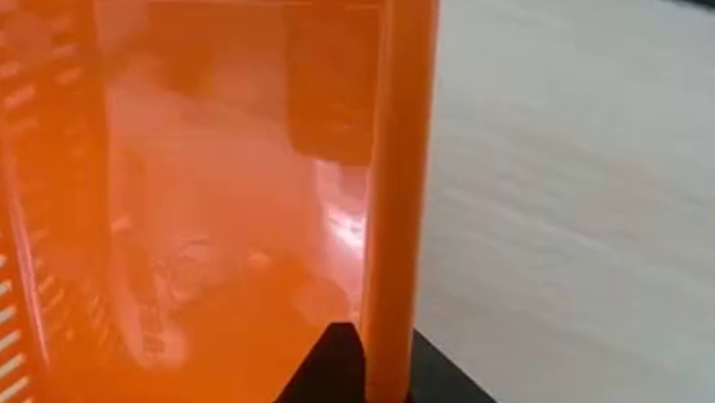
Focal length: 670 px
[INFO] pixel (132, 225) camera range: 16.2cm
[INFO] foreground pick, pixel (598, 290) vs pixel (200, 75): pixel (200, 75)
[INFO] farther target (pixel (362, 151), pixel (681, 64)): pixel (681, 64)
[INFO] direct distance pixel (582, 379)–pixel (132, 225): 13.6cm
